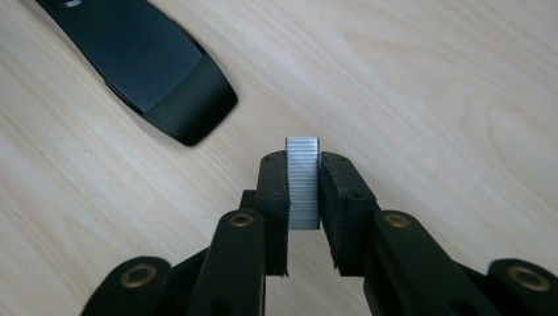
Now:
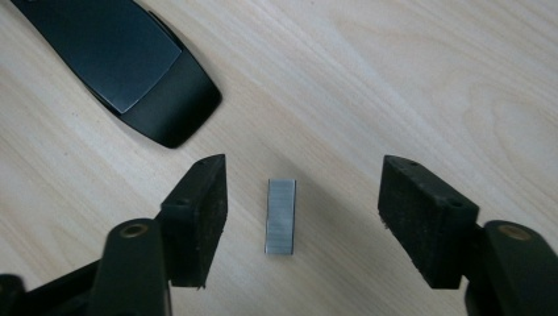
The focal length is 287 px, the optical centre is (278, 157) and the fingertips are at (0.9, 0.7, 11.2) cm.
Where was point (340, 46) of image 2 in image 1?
[348, 56]
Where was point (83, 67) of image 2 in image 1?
[108, 68]
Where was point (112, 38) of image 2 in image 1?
[137, 43]
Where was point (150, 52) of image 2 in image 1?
[173, 55]
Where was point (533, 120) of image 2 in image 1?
[523, 126]
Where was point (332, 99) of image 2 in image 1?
[341, 103]
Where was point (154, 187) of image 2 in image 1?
[170, 183]
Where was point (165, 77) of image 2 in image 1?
[186, 79]
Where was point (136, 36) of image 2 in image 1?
[160, 41]
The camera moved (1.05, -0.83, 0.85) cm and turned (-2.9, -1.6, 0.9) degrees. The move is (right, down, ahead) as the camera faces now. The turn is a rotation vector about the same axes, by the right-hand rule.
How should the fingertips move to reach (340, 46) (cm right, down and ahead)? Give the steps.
Same point in image 1: (348, 56)
Lens distortion: small
With the camera's turn undone = (348, 56) rotated by (2.9, 1.6, -0.9) degrees = (356, 37)
Shift in x = 356 - 340 = 16 px
Pixels from centre = 356 - 278 = 78 px
Depth = (focal length × move right - pixels from centre × move ahead) / shift = (287 × 1.05 - 78 × 0.85) / 16 = (301.35 - 66.3) / 16 = 235.05 / 16 = 14.7 cm
Right of the camera = (x - centre x) × depth / focal length = (340 - 278) × 14.7 / 287 = 3.2 cm
Down from the camera = (y - centre y) × depth / focal length = (46 - 157) × 14.7 / 287 = -5.7 cm
From the fingertips = (right, down, depth) - fingertips = (3.2, -5.7, 14.7) - (0.9, 0.7, 11.2) = (2.3, -6.4, 3.5) cm
Would the fingertips close on that exact spot? no
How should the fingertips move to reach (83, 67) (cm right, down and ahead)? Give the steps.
Same point in image 1: (108, 68)
Lens distortion: small
With the camera's turn undone = (108, 68) rotated by (2.9, 1.6, -0.9) degrees = (114, 56)
Shift in x = 114 - 83 = 31 px
Pixels from centre = 114 - 278 = -164 px
Depth = (focal length × move right - pixels from centre × move ahead) / shift = (287 × 1.05 - (-164) × 0.85) / 31 = (301.35 - (-139.4)) / 31 = 440.75 / 31 = 14.2 cm
Right of the camera ≈ -9.8 cm
Down from the camera ≈ -4.5 cm
From the fingertips = (right, down, depth) - fingertips = (-9.8, -4.5, 14.2) - (0.9, 0.7, 11.2) = (-10.7, -5.2, 3.0) cm
Would the fingertips close on that exact spot? no
